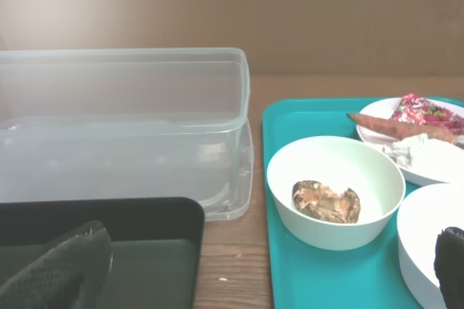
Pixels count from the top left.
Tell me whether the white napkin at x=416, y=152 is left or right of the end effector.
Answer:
right
